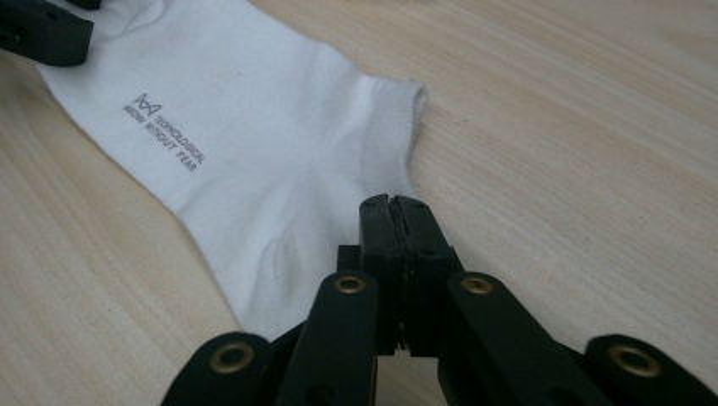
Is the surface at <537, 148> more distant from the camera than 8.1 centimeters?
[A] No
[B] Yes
B

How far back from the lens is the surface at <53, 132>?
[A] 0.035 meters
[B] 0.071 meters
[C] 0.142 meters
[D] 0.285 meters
C

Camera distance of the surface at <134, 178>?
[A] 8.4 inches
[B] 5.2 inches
B

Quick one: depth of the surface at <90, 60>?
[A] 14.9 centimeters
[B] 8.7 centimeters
A

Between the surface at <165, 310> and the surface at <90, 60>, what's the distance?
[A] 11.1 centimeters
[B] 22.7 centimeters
A

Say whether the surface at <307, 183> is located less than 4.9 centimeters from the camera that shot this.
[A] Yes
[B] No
B

